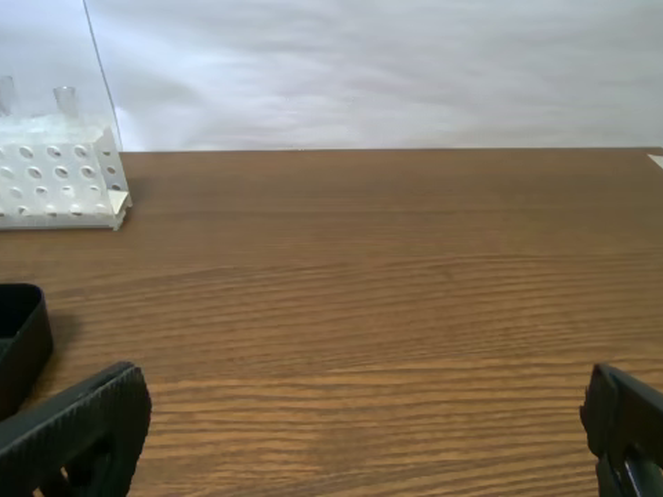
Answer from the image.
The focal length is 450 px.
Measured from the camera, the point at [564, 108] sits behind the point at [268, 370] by 12.2 inches.
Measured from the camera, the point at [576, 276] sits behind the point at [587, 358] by 3.2 inches.
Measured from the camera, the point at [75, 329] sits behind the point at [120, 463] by 9.8 inches.
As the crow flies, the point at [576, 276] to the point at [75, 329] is 16.3 inches.
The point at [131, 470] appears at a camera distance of 3.7 inches.
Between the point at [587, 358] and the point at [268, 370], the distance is 9.1 inches.
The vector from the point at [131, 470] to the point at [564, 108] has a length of 27.1 inches.
